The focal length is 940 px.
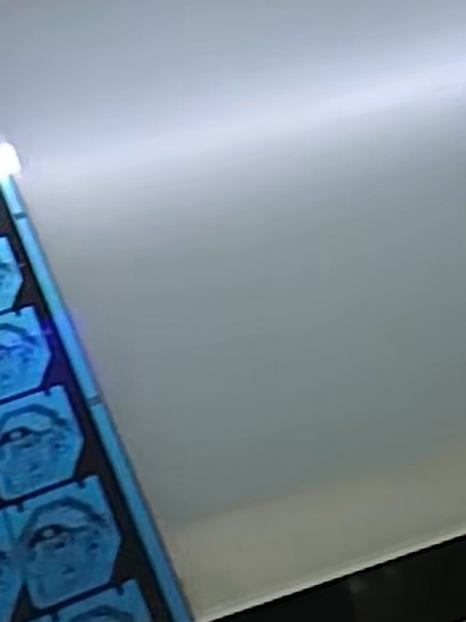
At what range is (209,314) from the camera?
1.017m

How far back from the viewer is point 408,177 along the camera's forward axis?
0.893 m

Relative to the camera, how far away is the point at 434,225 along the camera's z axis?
3.070 feet

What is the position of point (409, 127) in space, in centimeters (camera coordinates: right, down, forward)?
(16.1, -16.8, 84.3)

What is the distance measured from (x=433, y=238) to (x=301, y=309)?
6.36 inches

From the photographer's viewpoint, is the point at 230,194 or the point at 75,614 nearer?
the point at 75,614

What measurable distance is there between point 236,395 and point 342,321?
0.497 feet

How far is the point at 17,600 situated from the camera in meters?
0.301

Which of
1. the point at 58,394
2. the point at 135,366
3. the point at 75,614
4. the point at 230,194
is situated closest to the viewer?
the point at 75,614

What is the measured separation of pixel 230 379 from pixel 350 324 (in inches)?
5.92

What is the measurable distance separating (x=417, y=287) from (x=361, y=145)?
0.633 ft

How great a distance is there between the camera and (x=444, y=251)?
95.5 cm

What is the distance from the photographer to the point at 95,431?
340 mm

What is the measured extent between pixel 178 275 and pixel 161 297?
0.121ft

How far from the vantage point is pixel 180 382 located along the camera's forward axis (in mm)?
1062

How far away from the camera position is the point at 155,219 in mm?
932

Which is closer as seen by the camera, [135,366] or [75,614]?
[75,614]

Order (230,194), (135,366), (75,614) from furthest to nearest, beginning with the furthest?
1. (135,366)
2. (230,194)
3. (75,614)

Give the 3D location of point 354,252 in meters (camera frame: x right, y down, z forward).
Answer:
(0.126, -0.061, 0.964)

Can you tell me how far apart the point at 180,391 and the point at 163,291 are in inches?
5.24

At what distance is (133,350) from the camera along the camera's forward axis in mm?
1040

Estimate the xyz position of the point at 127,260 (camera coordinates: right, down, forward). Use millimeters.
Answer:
(-109, -53, 972)
